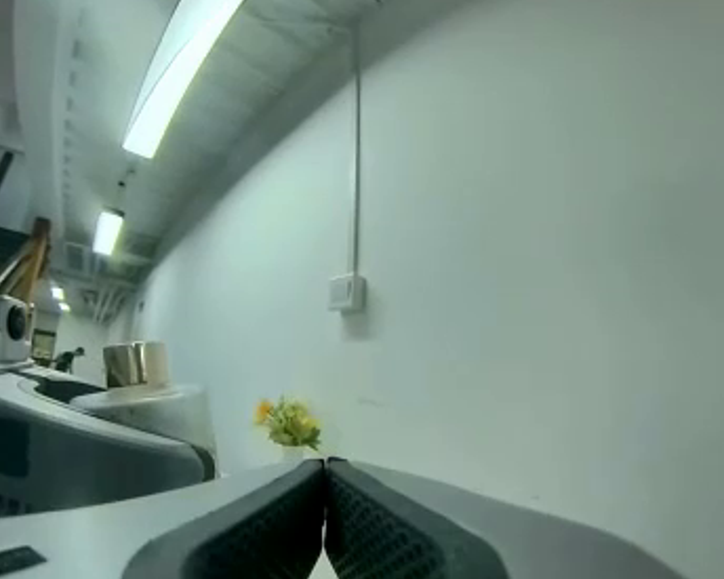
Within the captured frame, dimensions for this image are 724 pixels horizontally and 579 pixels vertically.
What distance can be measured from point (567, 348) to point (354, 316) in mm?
481

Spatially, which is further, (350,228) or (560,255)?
(350,228)

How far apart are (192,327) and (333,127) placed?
1293 millimetres

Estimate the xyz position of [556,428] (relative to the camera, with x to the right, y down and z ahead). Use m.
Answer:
(0.308, 0.215, 0.444)

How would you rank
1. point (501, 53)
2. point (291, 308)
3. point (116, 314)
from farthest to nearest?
point (116, 314)
point (291, 308)
point (501, 53)

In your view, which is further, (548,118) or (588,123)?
(548,118)

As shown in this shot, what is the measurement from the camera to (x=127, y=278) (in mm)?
3518

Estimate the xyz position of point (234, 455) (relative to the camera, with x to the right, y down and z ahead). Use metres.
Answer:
(-0.461, 0.619, 1.044)

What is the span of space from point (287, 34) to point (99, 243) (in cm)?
262.8

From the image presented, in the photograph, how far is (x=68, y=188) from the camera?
2.11 m

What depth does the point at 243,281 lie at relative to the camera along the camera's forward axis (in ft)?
4.22

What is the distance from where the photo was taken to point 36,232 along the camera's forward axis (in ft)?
7.06

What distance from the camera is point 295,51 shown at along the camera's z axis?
131.4cm

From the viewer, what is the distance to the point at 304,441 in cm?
68.2

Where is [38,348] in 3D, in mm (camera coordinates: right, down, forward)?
(-4642, 870, 3265)

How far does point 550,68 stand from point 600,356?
0.59 meters

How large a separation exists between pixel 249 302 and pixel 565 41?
1.26m

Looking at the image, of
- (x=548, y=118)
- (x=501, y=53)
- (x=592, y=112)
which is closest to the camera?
(x=592, y=112)

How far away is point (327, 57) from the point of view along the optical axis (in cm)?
126.9

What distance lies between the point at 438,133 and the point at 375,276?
390mm

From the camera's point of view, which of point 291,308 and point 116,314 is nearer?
point 291,308

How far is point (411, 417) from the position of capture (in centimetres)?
62.3

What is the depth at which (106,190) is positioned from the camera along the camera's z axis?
222.9cm
